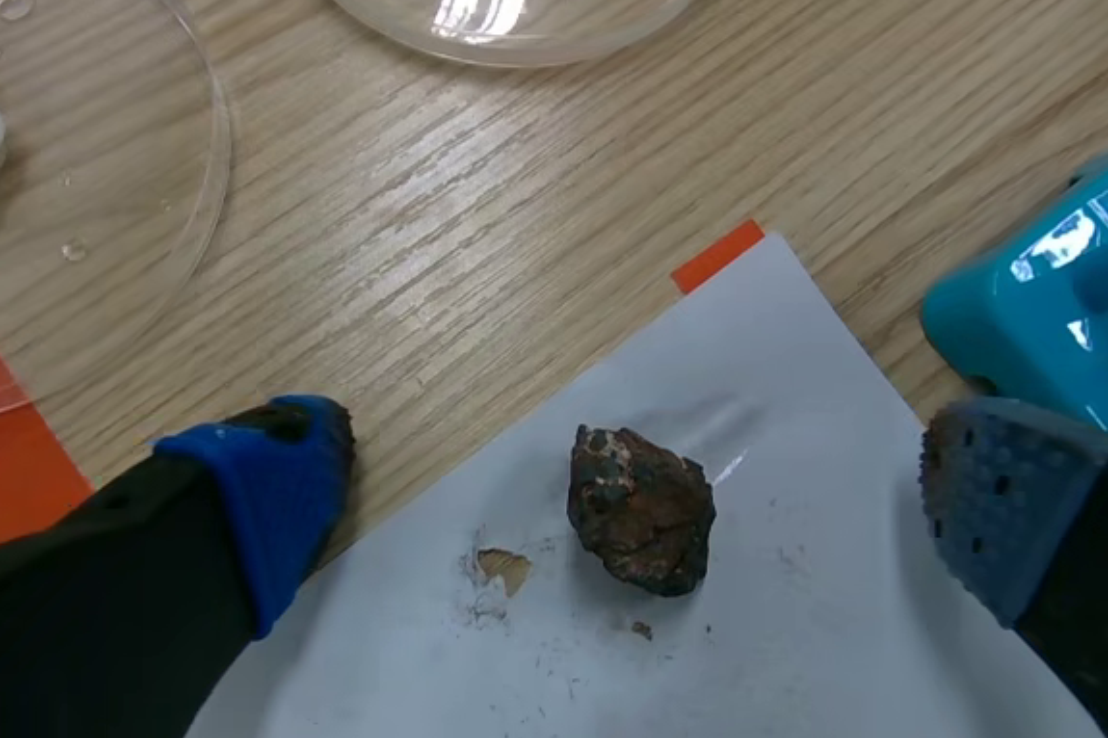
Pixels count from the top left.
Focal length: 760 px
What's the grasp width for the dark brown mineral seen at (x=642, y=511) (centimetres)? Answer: 2.1 cm.
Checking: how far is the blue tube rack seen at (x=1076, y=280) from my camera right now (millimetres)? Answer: 121 mm.
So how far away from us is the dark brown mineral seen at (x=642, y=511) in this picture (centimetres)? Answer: 10.4 cm.
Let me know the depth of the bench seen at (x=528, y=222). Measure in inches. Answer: 5.2 in.
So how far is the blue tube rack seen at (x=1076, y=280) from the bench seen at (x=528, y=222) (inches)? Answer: 3.6 in.
